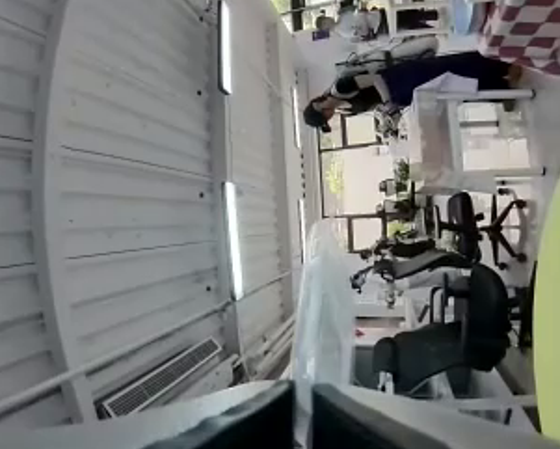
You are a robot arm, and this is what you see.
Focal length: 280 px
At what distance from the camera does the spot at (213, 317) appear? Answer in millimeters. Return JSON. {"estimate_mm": 3232}
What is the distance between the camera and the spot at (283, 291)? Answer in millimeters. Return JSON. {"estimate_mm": 5308}
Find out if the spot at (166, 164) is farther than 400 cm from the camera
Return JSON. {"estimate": false}
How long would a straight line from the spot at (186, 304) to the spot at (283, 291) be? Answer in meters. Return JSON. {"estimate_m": 2.730}
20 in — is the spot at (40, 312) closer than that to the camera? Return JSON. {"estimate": false}
